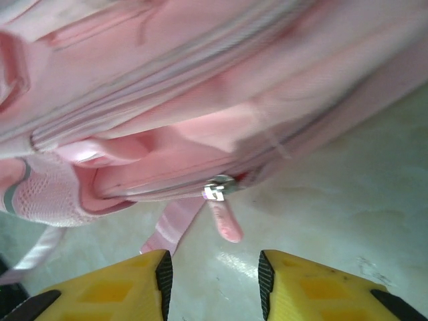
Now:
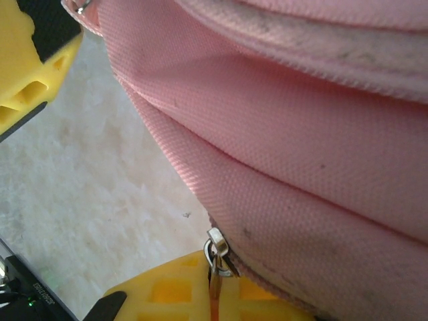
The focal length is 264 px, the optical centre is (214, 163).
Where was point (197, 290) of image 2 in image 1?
on the gripper
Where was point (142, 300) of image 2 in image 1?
on the gripper
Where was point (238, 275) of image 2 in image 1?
on the gripper
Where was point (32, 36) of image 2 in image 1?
out of view
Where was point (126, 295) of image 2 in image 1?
on the gripper
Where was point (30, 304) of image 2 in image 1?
out of view
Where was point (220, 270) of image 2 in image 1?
on the gripper
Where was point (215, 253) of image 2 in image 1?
on the gripper
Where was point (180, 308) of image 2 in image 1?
on the gripper
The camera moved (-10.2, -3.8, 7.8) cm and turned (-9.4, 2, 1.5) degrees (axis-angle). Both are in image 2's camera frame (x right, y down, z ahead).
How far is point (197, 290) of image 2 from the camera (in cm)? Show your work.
In image 1: it moves with the camera, so can't triangulate
Estimated depth ≈ 6.4 cm
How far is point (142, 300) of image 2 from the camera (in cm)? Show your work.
In image 1: it moves with the camera, so can't triangulate
Estimated depth ≈ 6.0 cm
